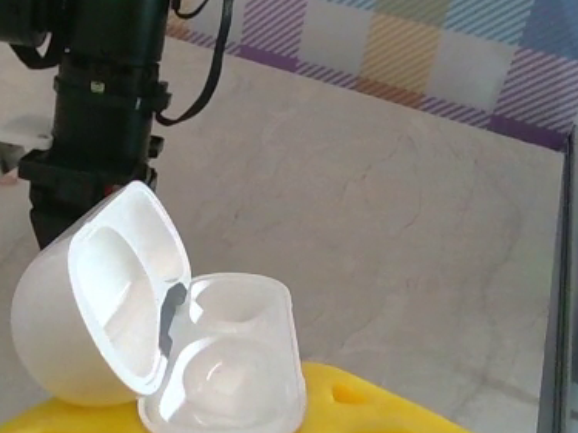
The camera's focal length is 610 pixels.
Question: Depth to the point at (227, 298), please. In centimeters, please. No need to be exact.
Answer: I'd say 9 centimeters.

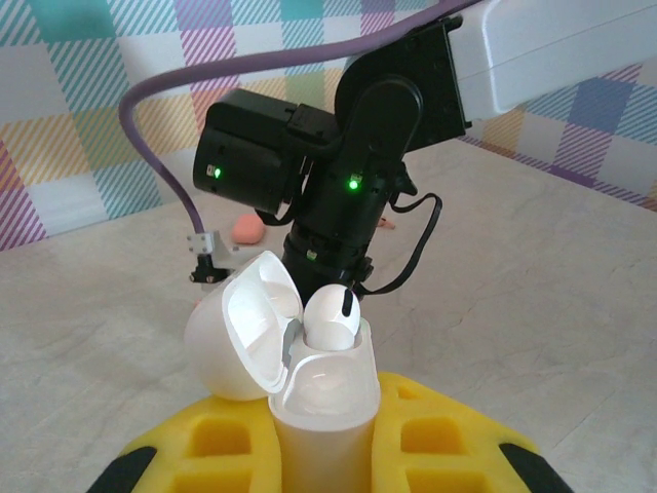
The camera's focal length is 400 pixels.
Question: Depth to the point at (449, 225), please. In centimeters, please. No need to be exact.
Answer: I'd say 61 centimeters.

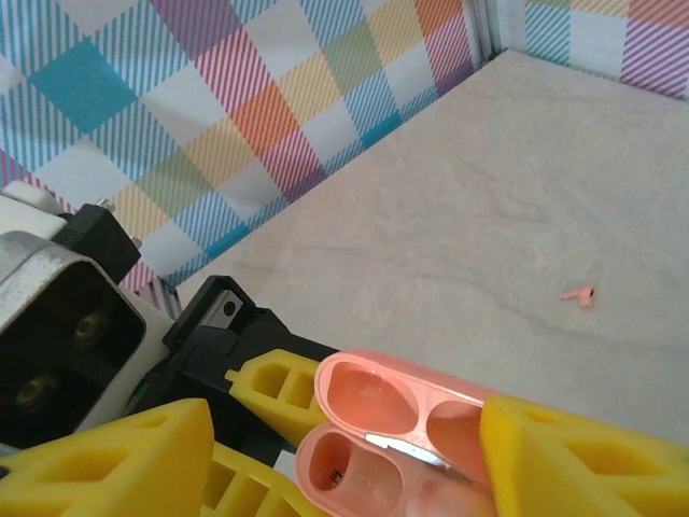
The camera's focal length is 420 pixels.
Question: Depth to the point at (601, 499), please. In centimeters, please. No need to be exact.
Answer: I'd say 5 centimeters.

